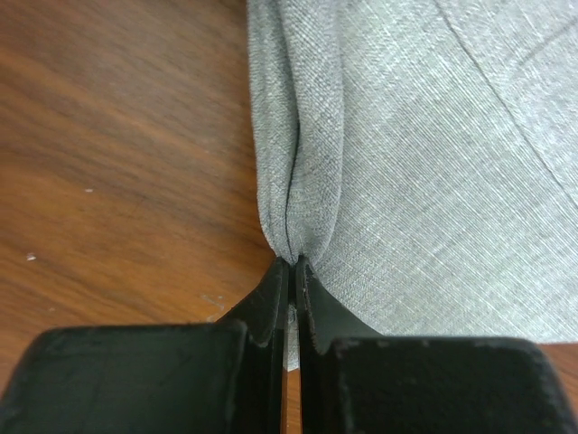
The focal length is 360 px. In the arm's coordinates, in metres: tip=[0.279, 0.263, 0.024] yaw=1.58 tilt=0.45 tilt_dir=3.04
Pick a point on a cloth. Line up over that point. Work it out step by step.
Cloth: at (416, 122)
Going straight down, the gripper lands at: (291, 249)
Error right in the image ≈ 0.050 m
Error up in the image ≈ 0.056 m
Image right, in the arm's axes = (cos(yaw), sin(yaw)) = (cos(1.58), sin(1.58)) = (-0.009, 1.000)
Image up, in the arm's axes = (-sin(yaw), cos(yaw)) = (-1.000, -0.009)
Move = error right · image right + error up · image up = 0.050 · (-0.009, 1.000) + 0.056 · (-1.000, -0.009) = (-0.056, 0.049) m
Goal = tip + move = (0.279, 0.263) + (-0.056, 0.049) = (0.223, 0.312) m
Length of the move = √((-0.056)² + 0.049²) = 0.074 m
Lined up before the move (within 0.02 m)? 0.074 ≥ 0.02, so no
